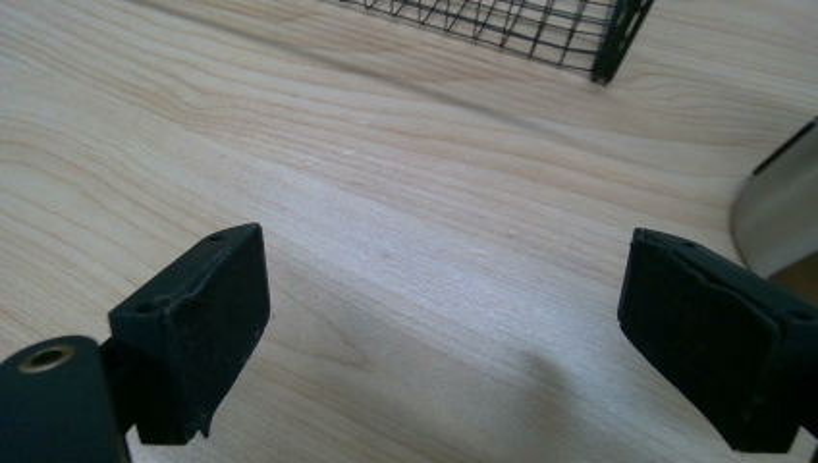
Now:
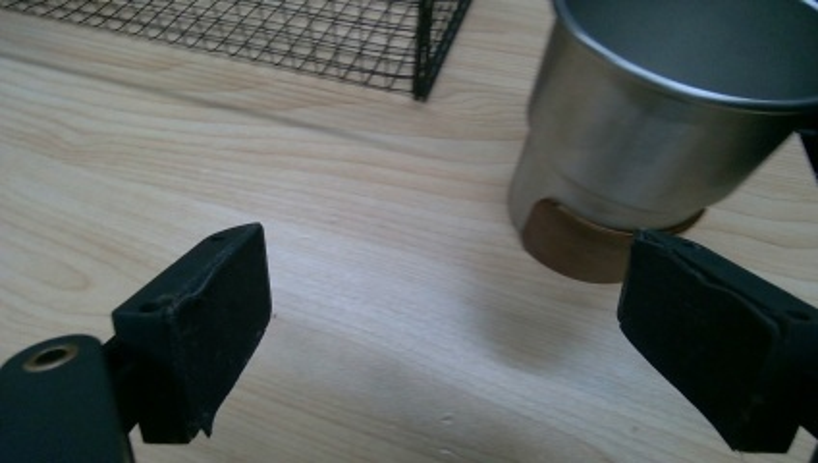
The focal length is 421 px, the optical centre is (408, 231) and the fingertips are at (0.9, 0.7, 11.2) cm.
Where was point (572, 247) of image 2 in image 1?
out of view
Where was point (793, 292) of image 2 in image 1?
out of view
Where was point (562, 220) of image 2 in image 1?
out of view
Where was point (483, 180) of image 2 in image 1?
[693, 197]
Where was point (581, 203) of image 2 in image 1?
out of view
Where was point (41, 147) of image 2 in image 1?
[159, 107]
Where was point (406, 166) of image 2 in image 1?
[592, 169]
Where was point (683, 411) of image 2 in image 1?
out of view
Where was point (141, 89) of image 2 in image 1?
[265, 43]
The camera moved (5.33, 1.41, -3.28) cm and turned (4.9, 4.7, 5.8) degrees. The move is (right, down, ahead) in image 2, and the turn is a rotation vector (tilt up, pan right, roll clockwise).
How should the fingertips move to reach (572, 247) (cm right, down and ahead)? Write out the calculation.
Same point in image 1: out of view, so can't triangulate
Estimated depth ~ 14.7 cm
Right of the camera = (x - centre x) * depth / focal length = (572 - 408) * 14.7 / 421 = 5.7 cm
Down from the camera = (y - centre y) * depth / focal length = (247 - 231) * 14.7 / 421 = 0.6 cm
Offset = (right, down, depth) - fingertips = (5.7, 0.6, 14.7) - (0.9, 0.7, 11.2) = (4.8, -0.1, 3.5) cm
If I closed now, would that point be between the fingertips? no
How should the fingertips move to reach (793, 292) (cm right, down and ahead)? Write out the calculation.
Same point in image 1: out of view, so can't triangulate
Estimated depth ~ 16.1 cm
Right of the camera ~ 14.9 cm
Down from the camera ~ 2.4 cm
Offset = (right, down, depth) - fingertips = (14.9, 2.4, 16.1) - (0.9, 0.7, 11.2) = (14.0, 1.7, 4.9) cm
If I closed now, would that point be between the fingertips? no
